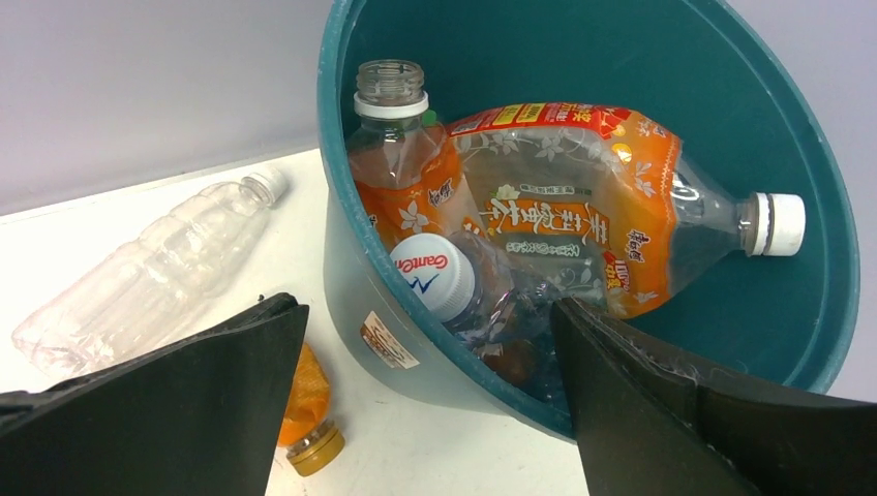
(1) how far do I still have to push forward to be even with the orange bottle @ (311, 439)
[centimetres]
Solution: That'd be 1.9 centimetres.
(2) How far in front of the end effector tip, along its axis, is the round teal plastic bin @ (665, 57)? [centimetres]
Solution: It's 16.3 centimetres.
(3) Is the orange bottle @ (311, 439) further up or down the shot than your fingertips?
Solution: The orange bottle @ (311, 439) is further down in the shot.
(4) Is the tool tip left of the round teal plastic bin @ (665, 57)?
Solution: Yes
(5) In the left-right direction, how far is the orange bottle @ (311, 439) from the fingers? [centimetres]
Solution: 8.6 centimetres to the left to line up with the orange bottle @ (311, 439).
